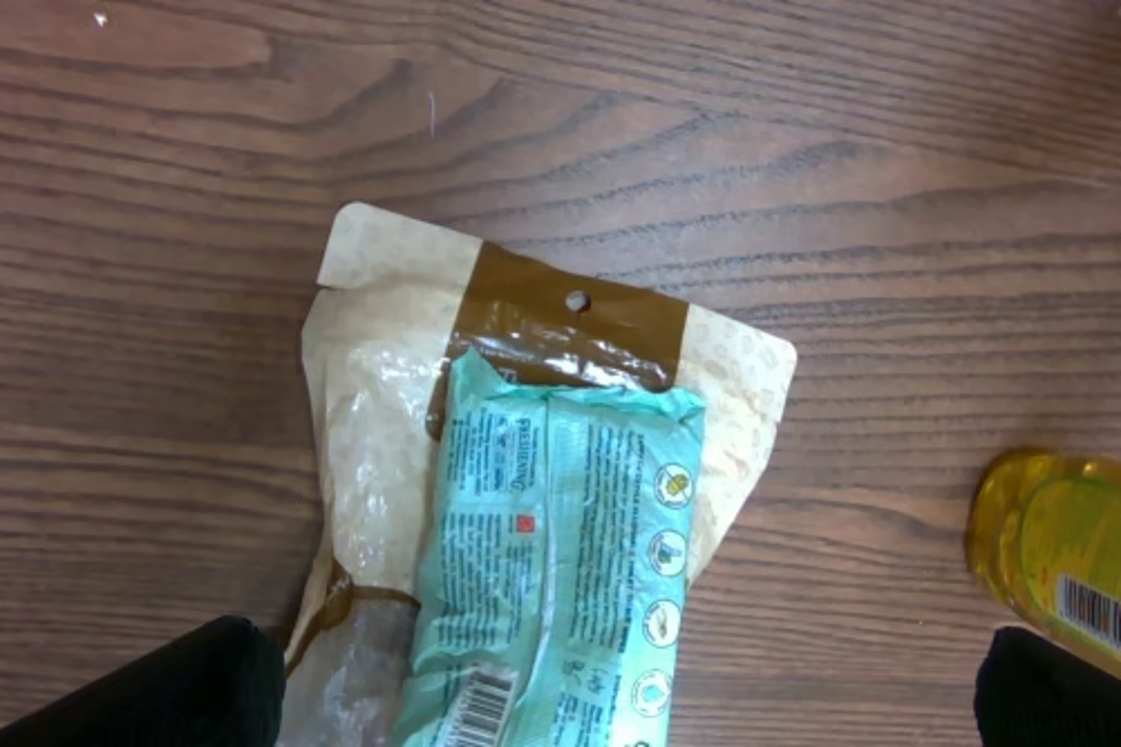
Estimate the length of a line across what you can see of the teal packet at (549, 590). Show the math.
Physical size ≈ 7.3 cm
Edges: (420, 576), (680, 606)
Size in pixels = √((680 - 420)² + (606 - 576)²) = 262 px
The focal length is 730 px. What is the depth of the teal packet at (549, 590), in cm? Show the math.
Depth = focal length · physical size / size in pixels = 730 · 7.3 / 262 = 20.3 cm
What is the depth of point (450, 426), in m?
0.202
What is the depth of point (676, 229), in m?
0.238
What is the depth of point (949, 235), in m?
0.254
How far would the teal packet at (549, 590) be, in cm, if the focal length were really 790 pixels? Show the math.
Depth = focal length · physical size / size in pixels = 790 · 7.3 / 262 = 22.0 cm
